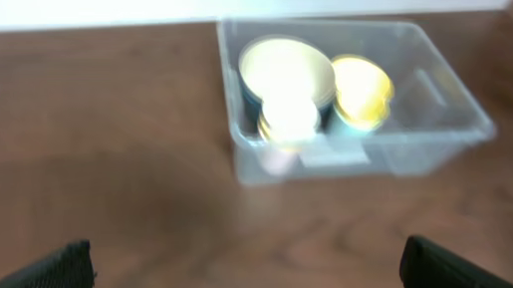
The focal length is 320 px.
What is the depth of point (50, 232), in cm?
44.6
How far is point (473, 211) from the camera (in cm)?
53.6
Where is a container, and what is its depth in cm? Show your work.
Pixel: (438, 123)
Opposite edges: (352, 21), (361, 174)
Apparent span = √((361 - 352)² + (174 - 21)²) = 153 px
Actual span ≈ 28.0 cm
Depth = focal length · actual span / apparent span = 320 · 28.0 / 153 = 58.6 cm
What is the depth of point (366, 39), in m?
0.625
